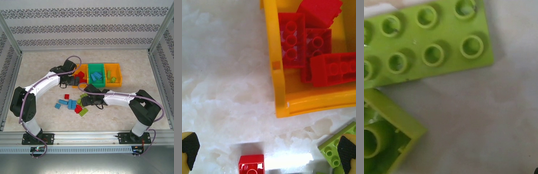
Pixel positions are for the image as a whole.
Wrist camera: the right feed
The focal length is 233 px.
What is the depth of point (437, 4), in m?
0.098
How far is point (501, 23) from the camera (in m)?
0.103
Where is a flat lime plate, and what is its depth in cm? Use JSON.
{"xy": [422, 38], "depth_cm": 9.9}
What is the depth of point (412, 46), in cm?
10.0
